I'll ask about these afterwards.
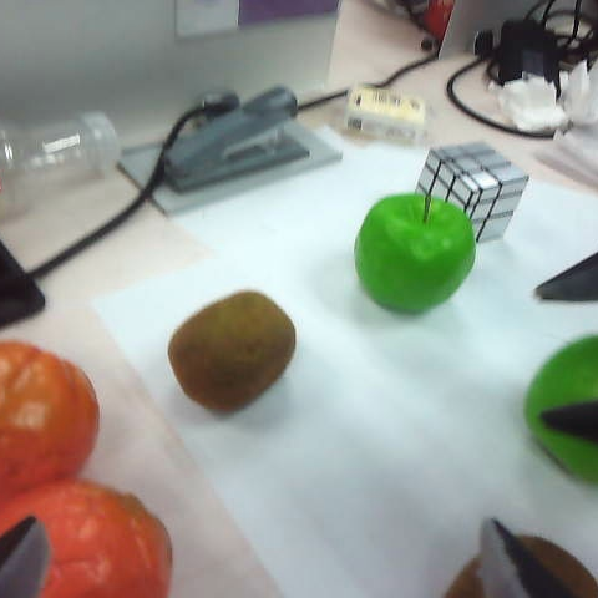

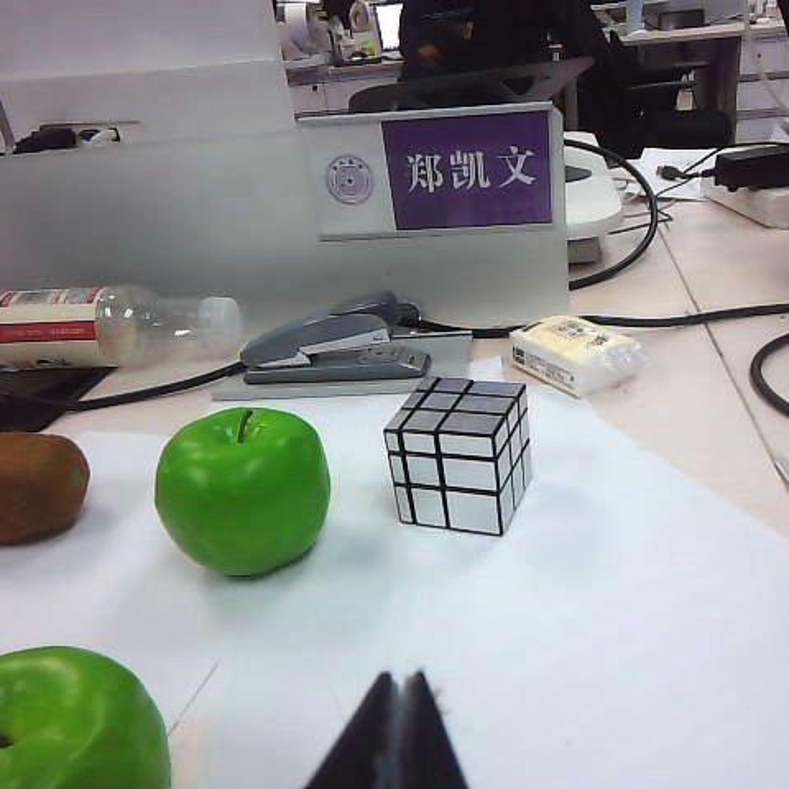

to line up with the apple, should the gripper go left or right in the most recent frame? left
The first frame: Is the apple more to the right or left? right
